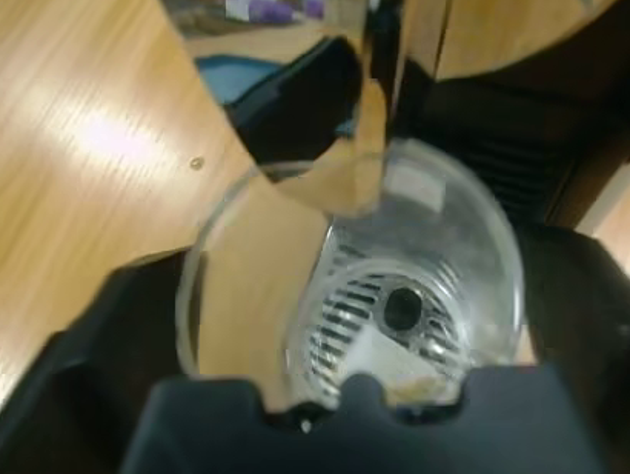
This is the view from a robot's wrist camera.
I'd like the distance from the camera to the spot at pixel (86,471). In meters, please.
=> 0.077 m
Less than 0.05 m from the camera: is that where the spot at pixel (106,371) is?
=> no
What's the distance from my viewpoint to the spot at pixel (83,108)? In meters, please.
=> 0.289 m
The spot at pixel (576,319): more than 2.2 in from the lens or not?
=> yes
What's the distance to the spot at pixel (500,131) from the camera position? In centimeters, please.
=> 8.3 cm
